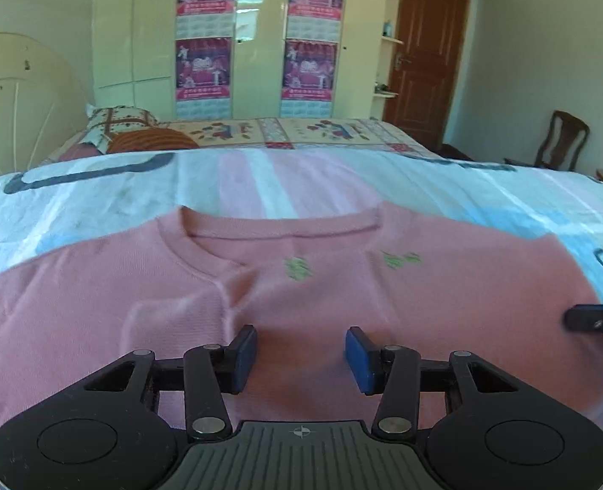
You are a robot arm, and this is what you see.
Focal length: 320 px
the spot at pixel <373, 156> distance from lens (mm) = 402
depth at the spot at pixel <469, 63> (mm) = 2636
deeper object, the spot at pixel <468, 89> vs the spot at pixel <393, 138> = spot at pixel <468, 89>
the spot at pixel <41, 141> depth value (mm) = 1038
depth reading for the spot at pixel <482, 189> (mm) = 366
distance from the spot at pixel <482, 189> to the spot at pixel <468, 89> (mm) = 3272
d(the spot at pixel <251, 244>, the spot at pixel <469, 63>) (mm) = 3597
